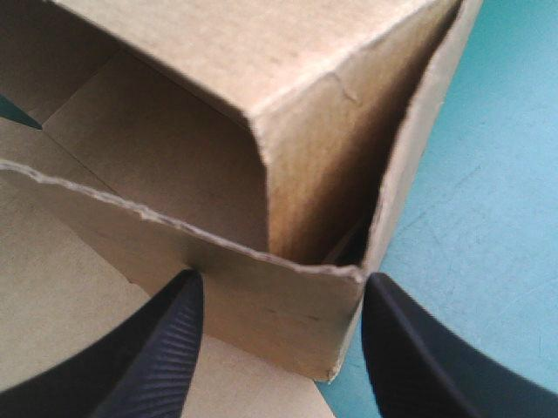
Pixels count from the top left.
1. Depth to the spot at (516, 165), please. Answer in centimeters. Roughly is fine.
30
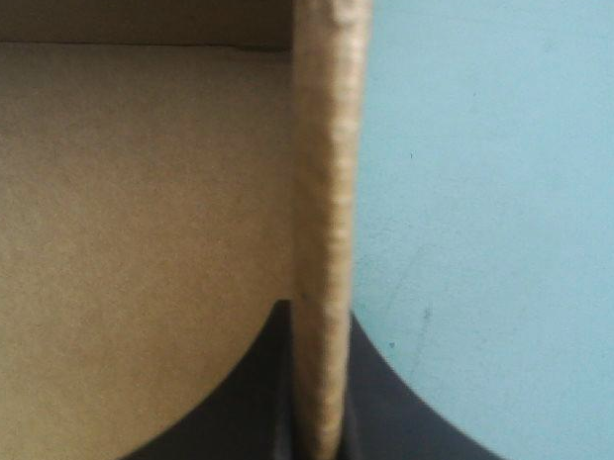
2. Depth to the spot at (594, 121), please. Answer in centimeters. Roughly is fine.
44
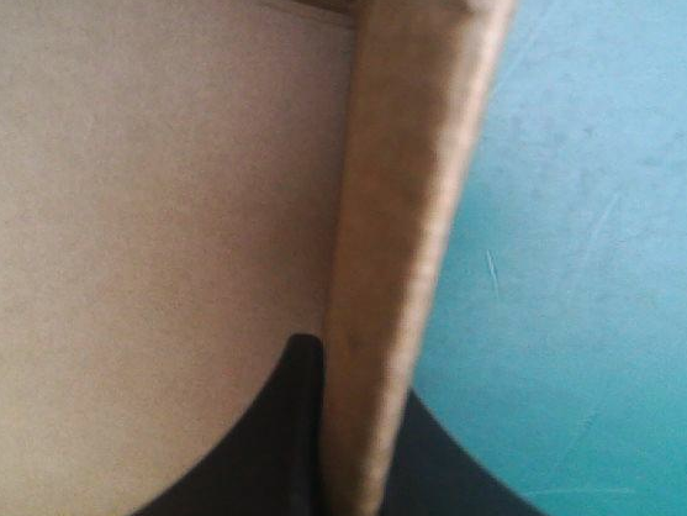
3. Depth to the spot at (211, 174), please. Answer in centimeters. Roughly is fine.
16
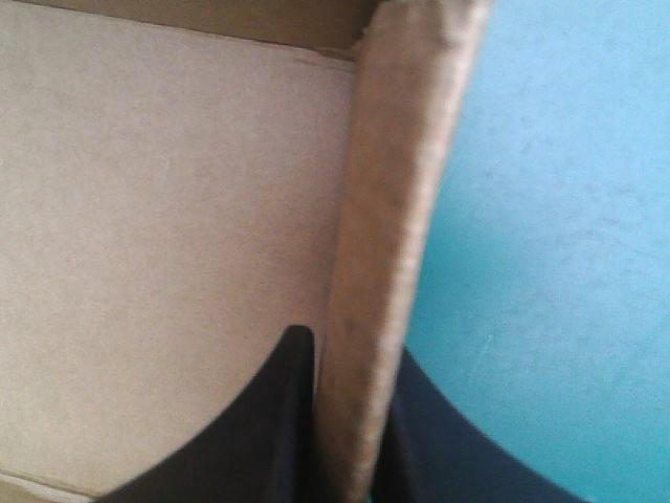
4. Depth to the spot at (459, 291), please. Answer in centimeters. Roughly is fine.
17
